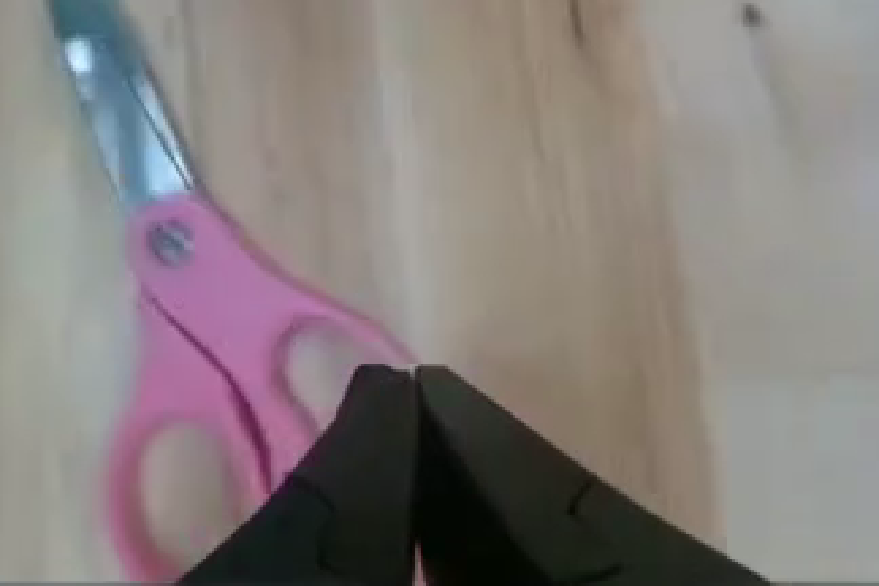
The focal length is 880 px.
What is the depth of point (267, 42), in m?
0.155
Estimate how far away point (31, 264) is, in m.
0.157
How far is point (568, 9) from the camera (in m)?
0.146
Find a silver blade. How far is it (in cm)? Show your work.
Position in the image: (104, 55)
Edge pixels: (77, 97), (150, 68)
Size in the image = √((150 - 77)² + (97 - 68)²) = 79 px
Actual size ≈ 1.5 cm
Depth = focal length × actual size / size in the image = 880 × 1.5 / 79 = 16.7 cm
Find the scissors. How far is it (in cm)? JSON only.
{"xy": [223, 310], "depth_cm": 14.8}
